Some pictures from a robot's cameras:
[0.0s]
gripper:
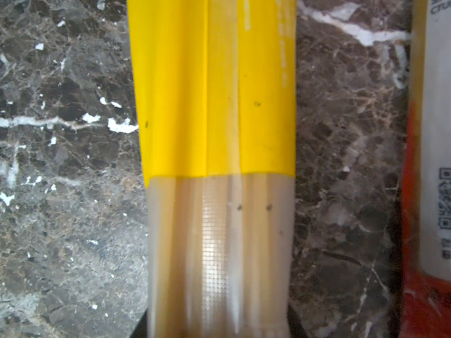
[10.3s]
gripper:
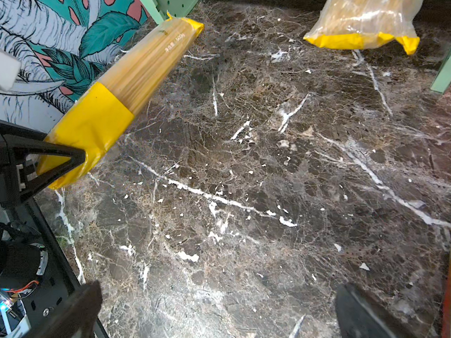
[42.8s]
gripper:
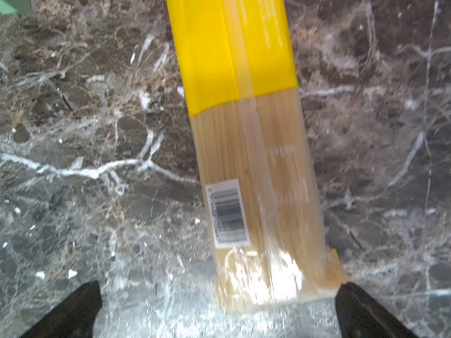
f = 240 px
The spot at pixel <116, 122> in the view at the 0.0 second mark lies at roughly 0.138 metres from the camera.
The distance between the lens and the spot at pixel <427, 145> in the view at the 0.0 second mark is 0.101 metres.
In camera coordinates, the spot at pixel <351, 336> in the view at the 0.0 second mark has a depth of 0.117 metres.
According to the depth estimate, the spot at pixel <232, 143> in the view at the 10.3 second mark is 0.361 metres from the camera.
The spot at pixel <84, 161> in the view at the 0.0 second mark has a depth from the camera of 0.140 metres.
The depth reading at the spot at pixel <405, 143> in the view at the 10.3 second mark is 0.283 metres.
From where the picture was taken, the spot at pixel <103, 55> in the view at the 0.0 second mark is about 0.140 metres away.
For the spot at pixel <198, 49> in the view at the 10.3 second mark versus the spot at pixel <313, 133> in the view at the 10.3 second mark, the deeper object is the spot at pixel <198, 49> in the view at the 10.3 second mark.
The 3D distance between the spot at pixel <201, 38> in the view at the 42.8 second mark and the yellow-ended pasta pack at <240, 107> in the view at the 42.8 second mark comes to 0.053 metres.
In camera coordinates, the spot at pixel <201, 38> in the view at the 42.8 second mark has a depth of 0.158 metres.
